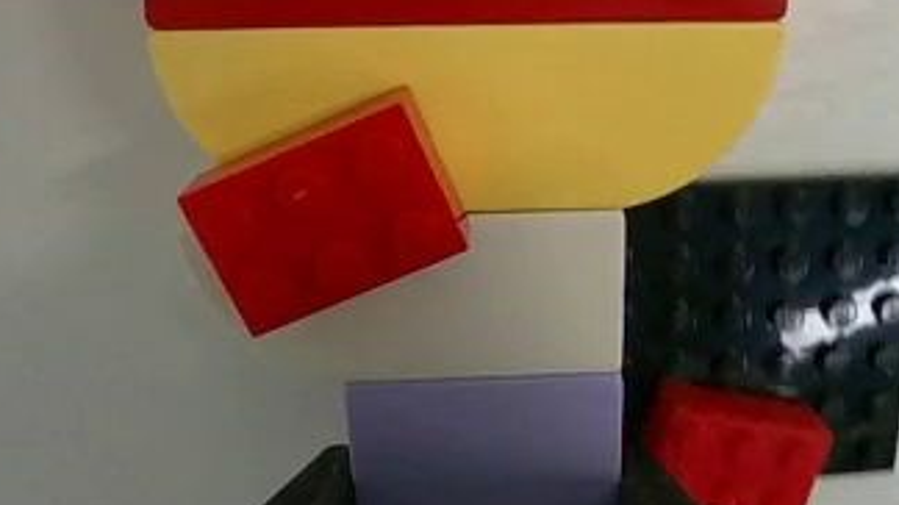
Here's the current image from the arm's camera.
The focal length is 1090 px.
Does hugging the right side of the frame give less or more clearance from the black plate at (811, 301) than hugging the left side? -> Less.
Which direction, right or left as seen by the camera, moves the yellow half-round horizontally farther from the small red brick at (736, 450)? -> Left.
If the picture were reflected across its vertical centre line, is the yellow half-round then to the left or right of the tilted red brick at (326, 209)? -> Left.
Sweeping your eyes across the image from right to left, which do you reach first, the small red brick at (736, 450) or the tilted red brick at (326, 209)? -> The small red brick.
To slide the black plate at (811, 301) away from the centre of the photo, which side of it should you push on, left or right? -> Left.
